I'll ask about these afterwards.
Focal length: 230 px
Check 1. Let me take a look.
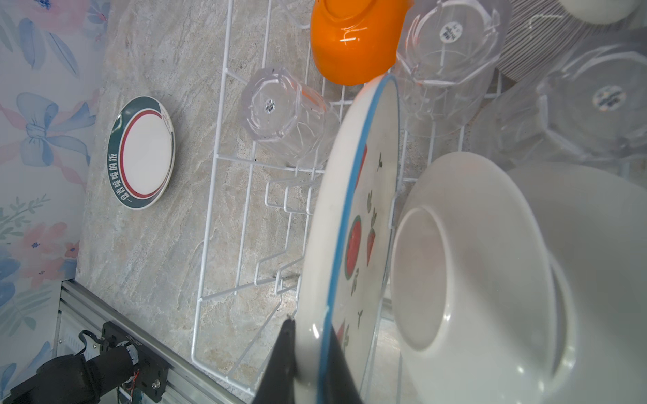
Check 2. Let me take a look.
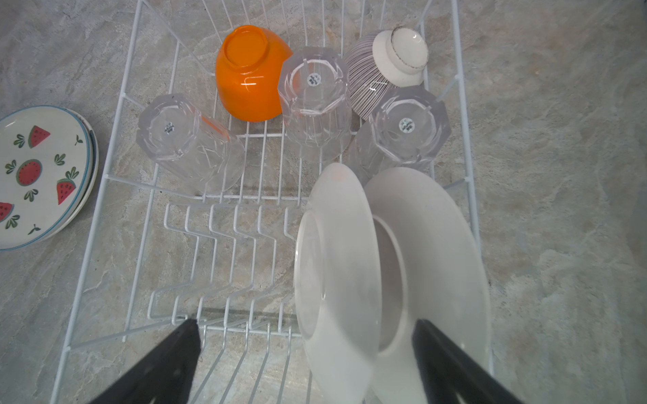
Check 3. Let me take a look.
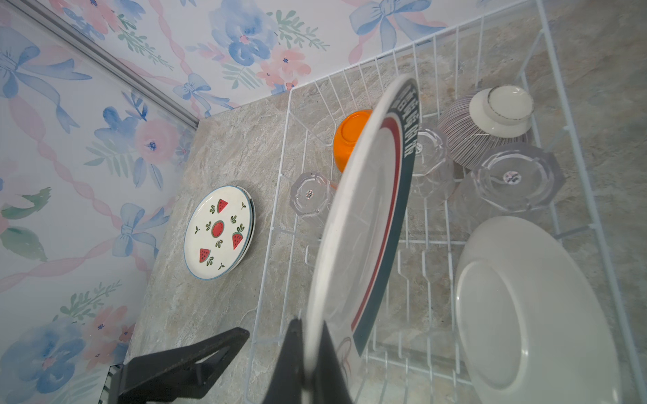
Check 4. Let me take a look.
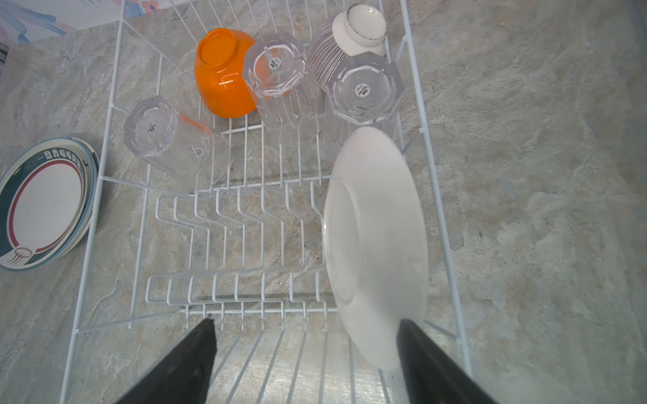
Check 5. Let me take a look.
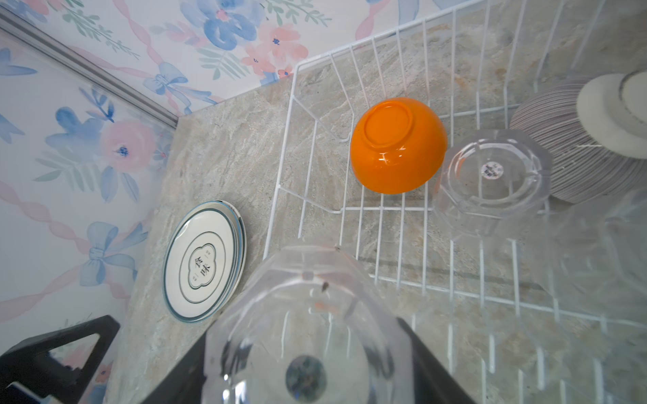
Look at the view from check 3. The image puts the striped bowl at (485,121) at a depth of 288mm.
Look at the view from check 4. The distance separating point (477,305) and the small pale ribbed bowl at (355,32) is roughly 307mm.
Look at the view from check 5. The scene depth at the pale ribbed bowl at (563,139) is 198mm.
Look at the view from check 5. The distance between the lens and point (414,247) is 292mm.
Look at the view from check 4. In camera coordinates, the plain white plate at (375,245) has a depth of 148mm.
